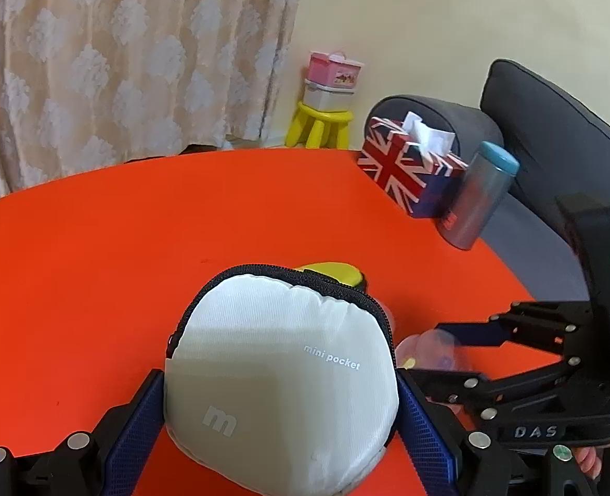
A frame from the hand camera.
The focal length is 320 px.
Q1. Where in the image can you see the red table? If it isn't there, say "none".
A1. (94, 262)

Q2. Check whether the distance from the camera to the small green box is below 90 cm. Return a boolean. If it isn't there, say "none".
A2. none

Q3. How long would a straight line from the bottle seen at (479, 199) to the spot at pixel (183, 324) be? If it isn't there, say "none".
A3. 42.1 cm.

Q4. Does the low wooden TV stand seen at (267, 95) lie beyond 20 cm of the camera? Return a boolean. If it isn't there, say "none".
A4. none

